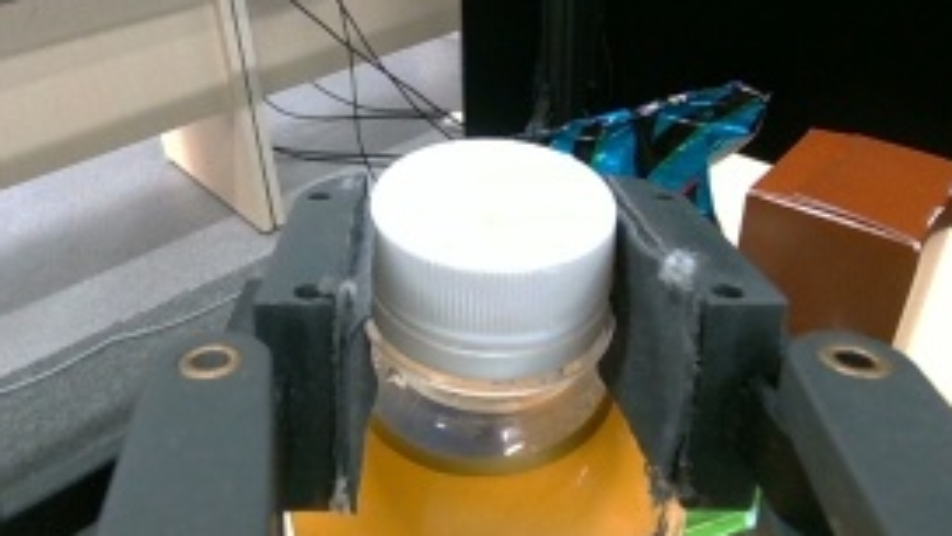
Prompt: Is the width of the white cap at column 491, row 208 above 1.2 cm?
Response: Yes

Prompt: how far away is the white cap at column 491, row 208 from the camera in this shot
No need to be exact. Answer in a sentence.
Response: The image puts the white cap at column 491, row 208 at a depth of 9 cm.

